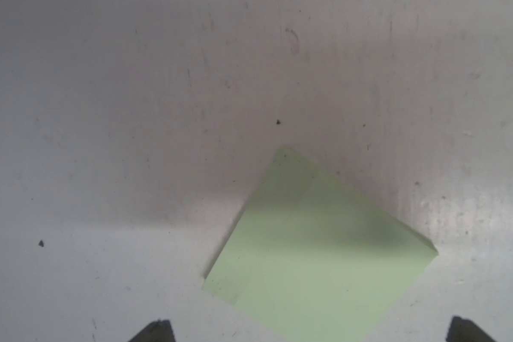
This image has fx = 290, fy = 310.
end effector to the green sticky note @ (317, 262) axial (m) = 0.037
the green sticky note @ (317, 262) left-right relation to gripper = right
